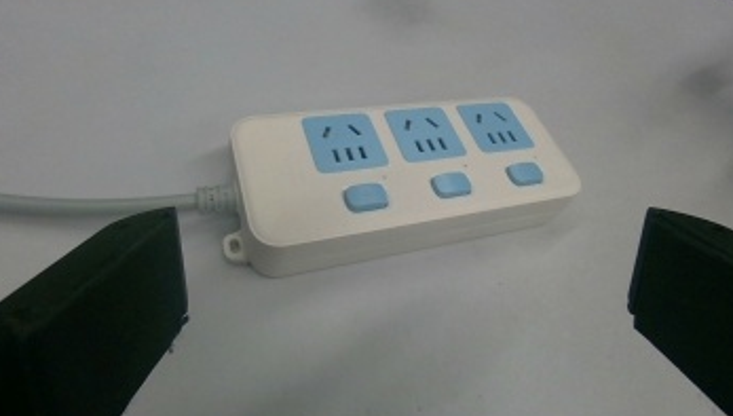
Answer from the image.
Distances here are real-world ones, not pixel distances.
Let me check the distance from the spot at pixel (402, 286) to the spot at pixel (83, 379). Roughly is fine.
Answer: About 6 inches.
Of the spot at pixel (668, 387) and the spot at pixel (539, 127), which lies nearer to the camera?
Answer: The spot at pixel (668, 387).
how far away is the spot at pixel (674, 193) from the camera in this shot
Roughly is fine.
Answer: About 11 inches.
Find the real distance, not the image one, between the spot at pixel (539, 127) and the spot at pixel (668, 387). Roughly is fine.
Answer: About 5 inches.
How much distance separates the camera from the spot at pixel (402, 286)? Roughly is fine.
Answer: About 8 inches.
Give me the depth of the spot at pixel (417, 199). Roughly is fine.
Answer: About 8 inches.
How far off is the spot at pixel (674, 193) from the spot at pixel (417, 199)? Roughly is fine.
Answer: About 8 inches.
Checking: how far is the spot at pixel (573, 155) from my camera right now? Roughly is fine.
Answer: About 11 inches.
